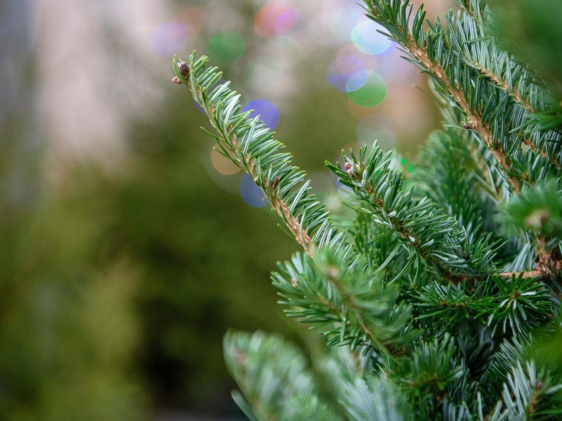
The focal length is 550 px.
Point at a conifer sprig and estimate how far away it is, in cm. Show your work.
Location: (260, 157)
Edge pixels: (175, 59), (329, 246)
Size in the image = √((329 − 175)² + (246 − 59)²) = 242 px
True size ≈ 14.0 cm
Depth = focal length × true size ÷ size in the image = 550 × 14.0 ÷ 242 = 31.8 cm
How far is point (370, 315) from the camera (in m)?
0.269
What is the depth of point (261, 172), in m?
0.312
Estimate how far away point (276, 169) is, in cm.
31.6
